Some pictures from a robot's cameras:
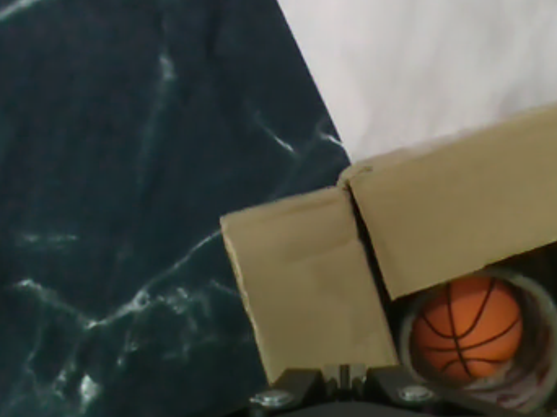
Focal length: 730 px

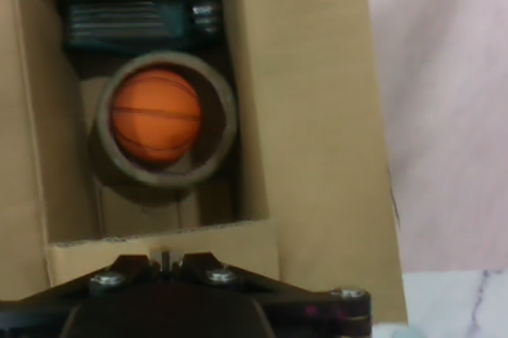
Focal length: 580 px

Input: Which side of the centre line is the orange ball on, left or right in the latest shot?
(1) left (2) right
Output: 1
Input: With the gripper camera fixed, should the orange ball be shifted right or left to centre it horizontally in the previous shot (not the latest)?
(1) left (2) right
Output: 1
